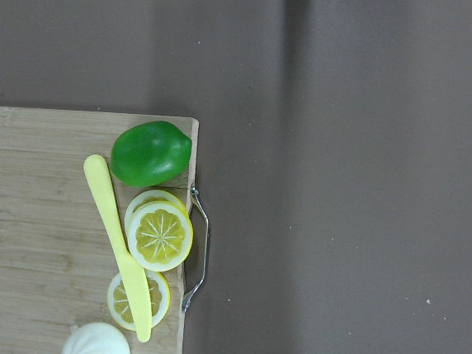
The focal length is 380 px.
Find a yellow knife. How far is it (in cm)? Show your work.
Location: (96, 168)
Opposite edges: (93, 155), (150, 334)
Size in pixels = √((150 - 93)² + (334 - 155)²) = 188 px
Physical size ≈ 16.8 cm
Distance = focal length × physical size / size in pixels = 380 × 16.8 / 188 = 34.0 cm
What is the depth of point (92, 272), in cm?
35.4
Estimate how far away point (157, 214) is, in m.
0.331
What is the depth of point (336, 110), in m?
0.346
